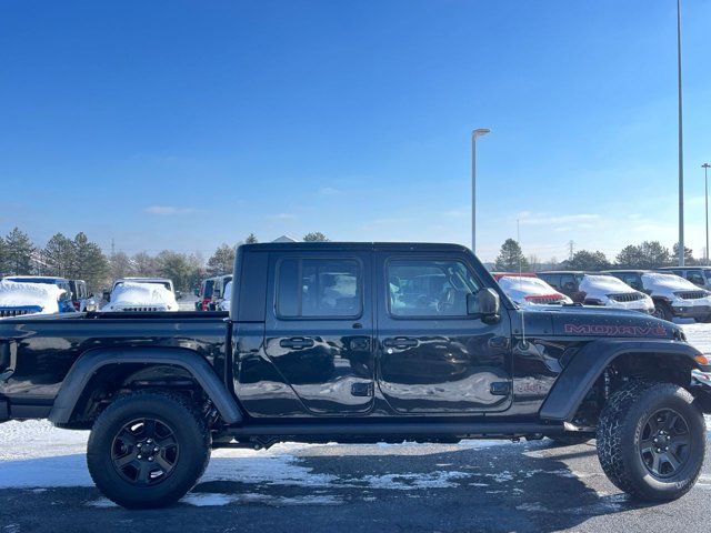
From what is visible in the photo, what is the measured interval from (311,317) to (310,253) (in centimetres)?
52

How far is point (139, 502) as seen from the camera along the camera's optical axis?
4348mm

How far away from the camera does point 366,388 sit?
441cm

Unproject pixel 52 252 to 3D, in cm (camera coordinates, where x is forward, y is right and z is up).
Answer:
(4422, -2331, 107)

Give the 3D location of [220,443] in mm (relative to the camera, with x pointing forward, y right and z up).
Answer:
(4715, -1108, -1455)

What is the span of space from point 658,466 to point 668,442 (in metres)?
0.22

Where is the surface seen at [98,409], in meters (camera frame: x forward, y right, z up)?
(4.71, -2.11, -1.17)

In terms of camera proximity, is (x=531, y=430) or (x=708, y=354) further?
(x=708, y=354)

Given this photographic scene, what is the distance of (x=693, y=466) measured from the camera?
4.50 metres

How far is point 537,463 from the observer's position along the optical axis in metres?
5.55

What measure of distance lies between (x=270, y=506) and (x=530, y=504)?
2.02 meters

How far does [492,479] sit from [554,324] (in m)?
1.56

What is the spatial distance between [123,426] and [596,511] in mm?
3635

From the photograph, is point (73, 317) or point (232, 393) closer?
point (232, 393)

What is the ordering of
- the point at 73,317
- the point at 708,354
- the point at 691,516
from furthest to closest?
the point at 708,354, the point at 73,317, the point at 691,516

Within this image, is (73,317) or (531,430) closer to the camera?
(531,430)

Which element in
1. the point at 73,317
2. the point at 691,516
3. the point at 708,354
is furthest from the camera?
the point at 708,354

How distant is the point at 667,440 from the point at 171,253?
55100 millimetres

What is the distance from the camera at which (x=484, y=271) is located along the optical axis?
4.66m

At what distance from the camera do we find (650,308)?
661 inches

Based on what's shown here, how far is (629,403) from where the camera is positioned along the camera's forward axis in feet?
14.6

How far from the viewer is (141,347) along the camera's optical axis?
4363 mm

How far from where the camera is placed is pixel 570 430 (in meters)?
4.57
